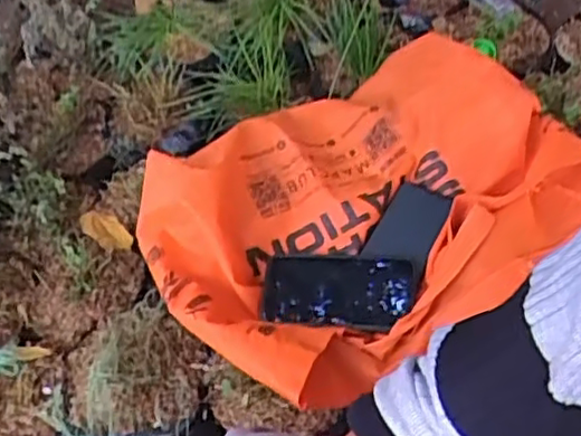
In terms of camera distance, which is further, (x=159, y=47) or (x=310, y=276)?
(x=159, y=47)

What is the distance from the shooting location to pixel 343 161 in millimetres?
790

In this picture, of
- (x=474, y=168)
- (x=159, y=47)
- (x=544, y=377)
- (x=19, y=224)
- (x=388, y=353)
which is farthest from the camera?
(x=159, y=47)

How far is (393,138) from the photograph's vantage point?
0.772 meters

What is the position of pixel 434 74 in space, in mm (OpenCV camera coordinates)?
(144, -144, 742)

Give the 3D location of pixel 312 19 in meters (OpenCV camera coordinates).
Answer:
(0.029, -0.261, 0.974)

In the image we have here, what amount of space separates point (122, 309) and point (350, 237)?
0.862 feet

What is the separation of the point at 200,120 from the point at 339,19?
0.228 metres

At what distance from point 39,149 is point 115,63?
15.8cm

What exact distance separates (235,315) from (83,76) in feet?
1.701

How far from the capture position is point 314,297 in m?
0.709

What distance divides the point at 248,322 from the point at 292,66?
1.316ft

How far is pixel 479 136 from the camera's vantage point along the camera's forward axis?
745 mm

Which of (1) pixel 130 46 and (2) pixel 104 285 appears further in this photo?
(1) pixel 130 46

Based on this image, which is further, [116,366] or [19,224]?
[19,224]

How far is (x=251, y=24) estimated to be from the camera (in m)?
0.978

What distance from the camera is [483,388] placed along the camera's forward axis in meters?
0.327

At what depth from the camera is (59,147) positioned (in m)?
0.992

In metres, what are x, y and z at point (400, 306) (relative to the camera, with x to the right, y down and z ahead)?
(0.104, 0.084, 0.698)

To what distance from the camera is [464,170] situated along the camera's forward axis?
2.415 ft

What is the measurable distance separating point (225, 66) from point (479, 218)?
1.408 ft

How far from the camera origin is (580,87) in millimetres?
848

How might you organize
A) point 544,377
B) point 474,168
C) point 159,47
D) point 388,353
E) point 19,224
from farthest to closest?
point 159,47 > point 19,224 > point 474,168 > point 388,353 > point 544,377
